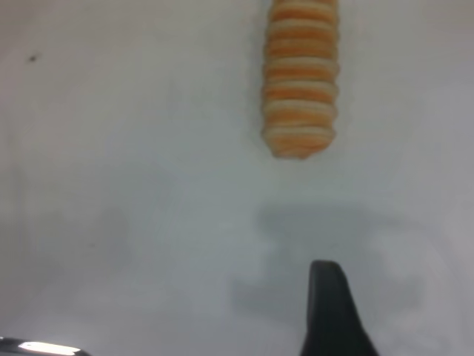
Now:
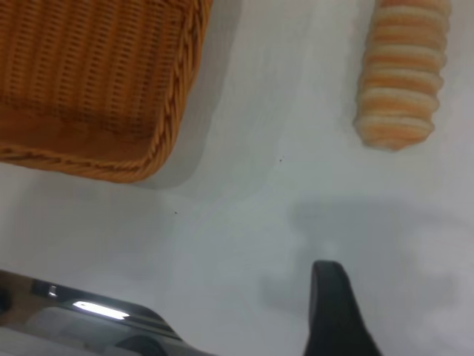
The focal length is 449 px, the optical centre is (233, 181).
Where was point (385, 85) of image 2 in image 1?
[284, 97]
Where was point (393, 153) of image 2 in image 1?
[302, 161]
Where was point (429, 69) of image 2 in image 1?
[324, 78]
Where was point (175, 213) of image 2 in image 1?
[90, 245]
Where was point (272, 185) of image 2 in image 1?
[188, 204]
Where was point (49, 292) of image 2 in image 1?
out of view
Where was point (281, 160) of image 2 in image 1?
[194, 179]
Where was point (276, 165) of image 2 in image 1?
[190, 184]
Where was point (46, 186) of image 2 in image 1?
out of view
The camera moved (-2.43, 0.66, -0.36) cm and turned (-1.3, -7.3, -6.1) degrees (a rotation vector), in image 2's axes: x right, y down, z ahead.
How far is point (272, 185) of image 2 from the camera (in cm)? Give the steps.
Match in image 1: (188, 204)
Lens distortion: small
Without the rotation = (188, 204) rotated by (1.3, 7.3, 6.1) degrees = (244, 192)
Shift in x = 244 − 272 = -28 px
Pixels from centre = 244 − 233 = 11 px
Depth = (focal length × move right − pixels from centre × move ahead) / shift = (449 × (-2.43) − 11 × (-0.36)) / (-28) = (-1091.07 − (-3.96)) / (-28) = -1087.11 / (-28) = 38.8 cm
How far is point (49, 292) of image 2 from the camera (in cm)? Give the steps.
Match in image 1: out of view, so can't triangulate
Depth ≈ 40.2 cm
